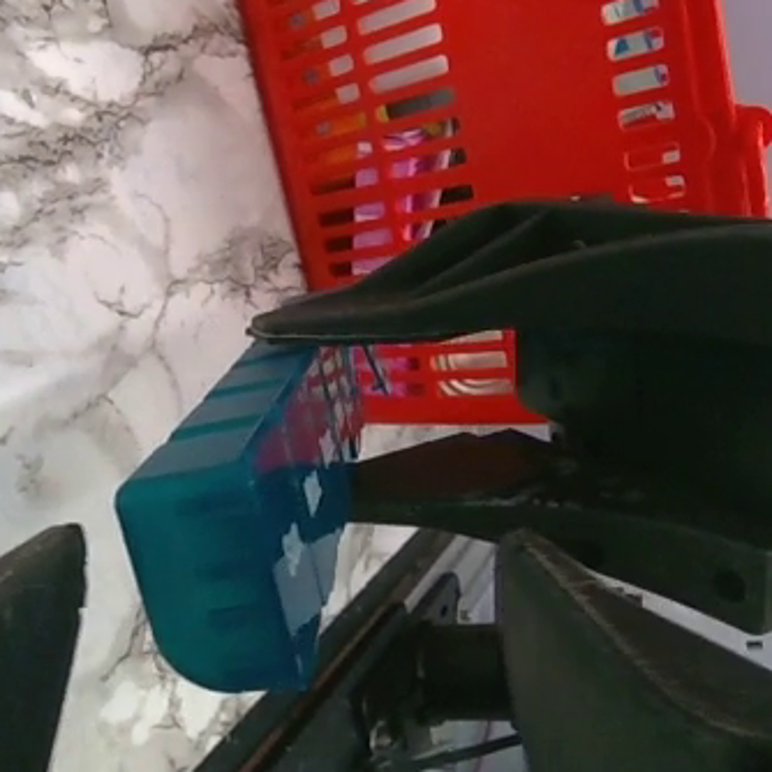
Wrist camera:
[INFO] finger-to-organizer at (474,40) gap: 36.3cm.
